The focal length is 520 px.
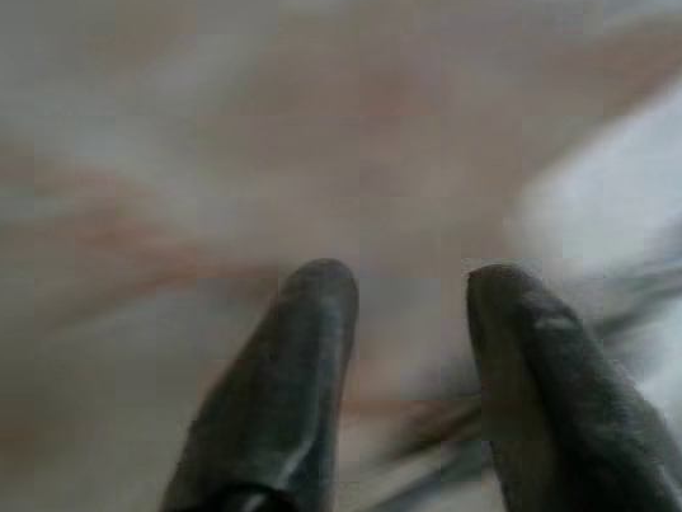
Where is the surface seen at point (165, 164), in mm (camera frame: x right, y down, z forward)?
(-37, -20, 111)

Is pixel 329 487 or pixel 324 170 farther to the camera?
pixel 324 170

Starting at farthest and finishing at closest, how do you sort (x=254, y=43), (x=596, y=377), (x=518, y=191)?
(x=518, y=191)
(x=254, y=43)
(x=596, y=377)

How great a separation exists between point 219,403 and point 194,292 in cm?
6.0

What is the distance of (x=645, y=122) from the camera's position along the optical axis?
0.12m

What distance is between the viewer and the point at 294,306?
0.07 metres

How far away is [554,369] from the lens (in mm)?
63

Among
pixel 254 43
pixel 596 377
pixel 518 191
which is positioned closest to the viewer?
pixel 596 377

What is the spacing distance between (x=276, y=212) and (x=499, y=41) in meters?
0.06

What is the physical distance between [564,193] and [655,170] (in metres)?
0.03

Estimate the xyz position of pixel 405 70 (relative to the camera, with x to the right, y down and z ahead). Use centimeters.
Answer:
(1.4, -4.1, 11.2)

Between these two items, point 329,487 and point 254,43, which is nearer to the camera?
point 329,487

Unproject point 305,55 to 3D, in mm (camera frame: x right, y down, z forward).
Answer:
(-8, -42, 107)

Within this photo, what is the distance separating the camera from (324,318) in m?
0.07

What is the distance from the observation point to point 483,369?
81mm

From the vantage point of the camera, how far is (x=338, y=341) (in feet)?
0.23

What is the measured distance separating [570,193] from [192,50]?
9.5 centimetres

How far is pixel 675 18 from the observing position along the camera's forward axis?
11.6 cm

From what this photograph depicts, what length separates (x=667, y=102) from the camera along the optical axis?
12.4 cm

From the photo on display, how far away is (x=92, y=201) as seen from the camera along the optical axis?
0.361ft
